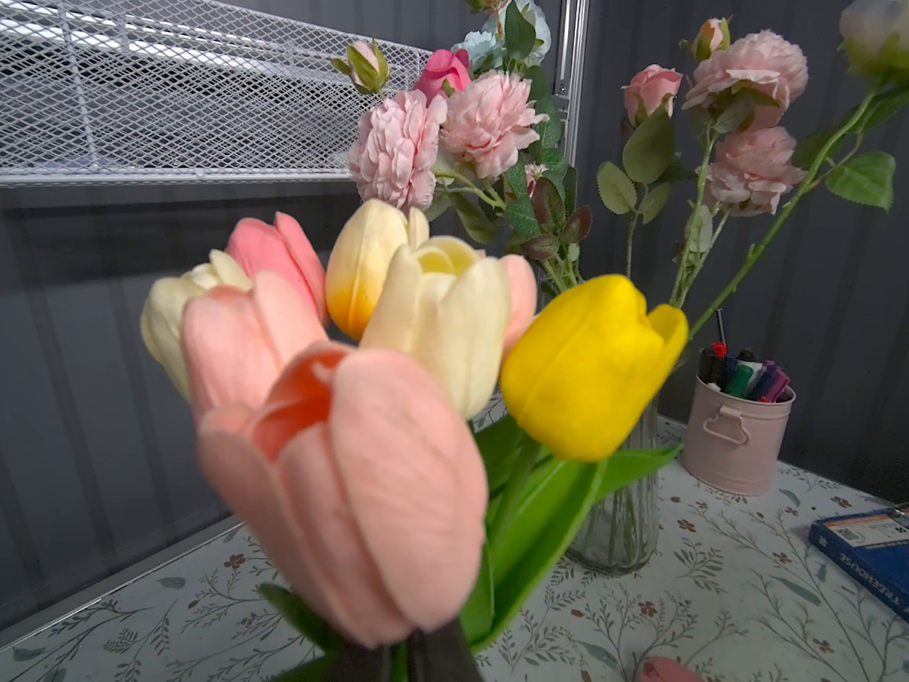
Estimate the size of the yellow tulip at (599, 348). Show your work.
True size ≈ 4.1 cm
Edges: (537, 440), (638, 291)
Size in pixels = sqrt((638 - 537)^2 + (440 - 291)^2) = 180 px
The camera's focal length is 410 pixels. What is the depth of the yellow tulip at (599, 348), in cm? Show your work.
Distance from the camera = focal length * true size / size in pixels = 410 * 4.1 / 180 = 9.3 cm
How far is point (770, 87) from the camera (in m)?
0.304
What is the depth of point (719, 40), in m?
0.344
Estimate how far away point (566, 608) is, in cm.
36.1
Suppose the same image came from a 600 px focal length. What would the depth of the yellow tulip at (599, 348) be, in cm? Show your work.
Distance from the camera = focal length * true size / size in pixels = 600 * 4.1 / 180 = 13.7 cm
